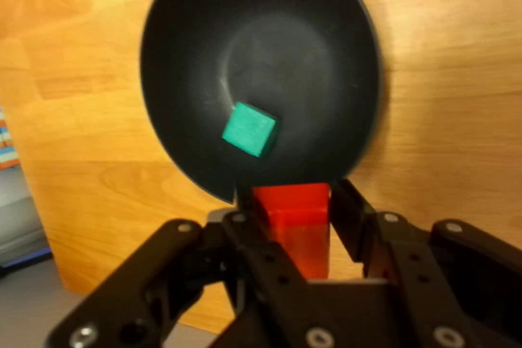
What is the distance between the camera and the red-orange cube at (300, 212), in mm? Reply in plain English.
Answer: Its depth is about 145 millimeters.
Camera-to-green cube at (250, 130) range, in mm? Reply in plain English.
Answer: 284 millimeters.
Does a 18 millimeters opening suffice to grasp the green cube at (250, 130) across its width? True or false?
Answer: False
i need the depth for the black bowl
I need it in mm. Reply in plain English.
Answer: Maybe 273 millimeters.
